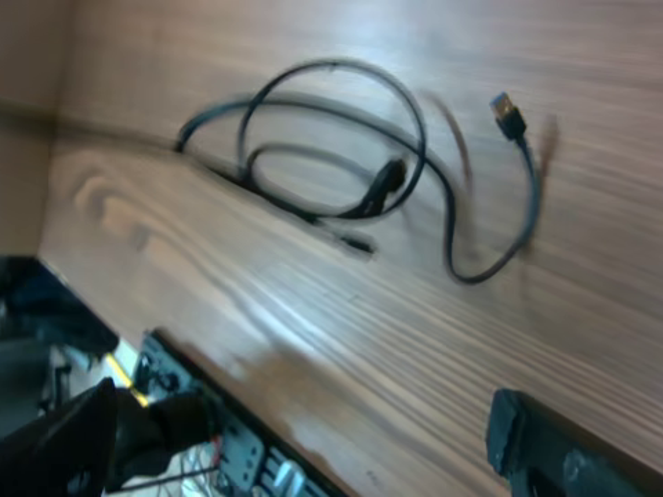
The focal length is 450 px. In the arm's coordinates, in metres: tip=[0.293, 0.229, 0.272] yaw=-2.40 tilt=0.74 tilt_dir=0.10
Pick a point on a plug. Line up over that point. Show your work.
Plug: pixel (508, 116)
Going straight down, the gripper lands at: (539, 292)
Offset right in the picture ≈ -0.019 m
Offset up in the picture ≈ 0.127 m
Picture right, in the arm's axes = (cos(yaw), sin(yaw)) = (cos(-2.40), sin(-2.40)) = (-0.737, -0.675)
Picture up, in the arm's axes = (-sin(yaw), cos(yaw)) = (0.675, -0.737)
Move = offset right × picture right + offset up × picture up = -0.019 × (-0.737, -0.675) + 0.127 × (0.675, -0.737) = (0.100, -0.081) m
Target = tip + move = (0.293, 0.229) + (0.100, -0.081) = (0.393, 0.148) m
Distance to move = √(0.100² + (-0.081)²) = 0.129 m
Lined up before moving (within 0.02 m)? 0.129 ≥ 0.02, so no
